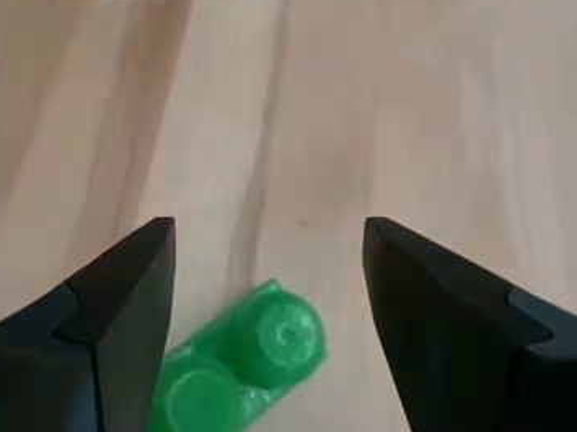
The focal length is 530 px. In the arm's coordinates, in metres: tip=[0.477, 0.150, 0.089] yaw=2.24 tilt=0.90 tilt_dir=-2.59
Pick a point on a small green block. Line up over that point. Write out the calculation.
Small green block: at (242, 356)
Where the gripper would land: (224, 309)
Offset right in the image ≈ 0.004 m
Offset up in the image ≈ -0.014 m
Image right, in the arm's axes = (cos(yaw), sin(yaw)) = (cos(2.24), sin(2.24)) = (-0.620, 0.784)
Image up, in the arm's axes = (-sin(yaw), cos(yaw)) = (-0.784, -0.620)
Move = offset right × image right + offset up × image up = 0.004 × (-0.620, 0.784) + (-0.014) × (-0.784, -0.620) = (0.008, 0.012) m
Goal = tip + move = (0.477, 0.150) + (0.008, 0.012) = (0.485, 0.162) m
Distance to move = √(0.008² + 0.012²) = 0.014 m
Lined up already (within 0.02 m)? 0.014 < 0.02, so yes
